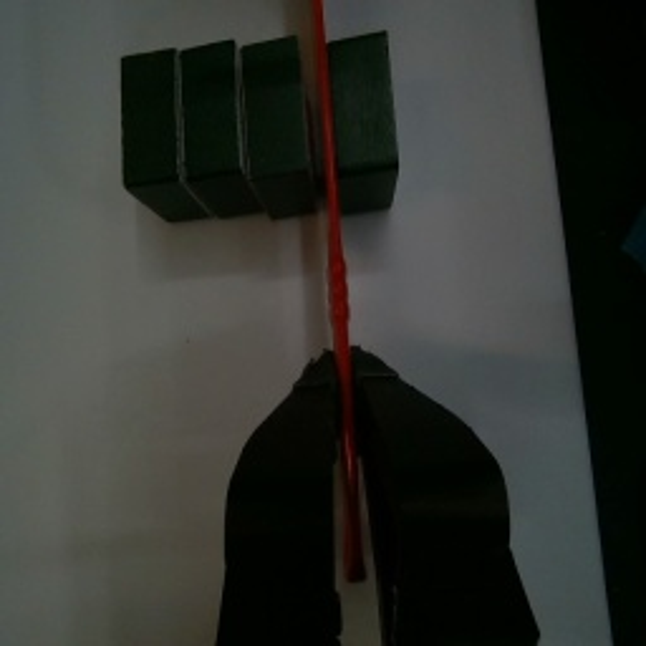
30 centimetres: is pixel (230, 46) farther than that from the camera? No.
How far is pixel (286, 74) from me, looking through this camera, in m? About 0.129 metres.
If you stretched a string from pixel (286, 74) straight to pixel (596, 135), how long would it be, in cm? About 12.5 centimetres.
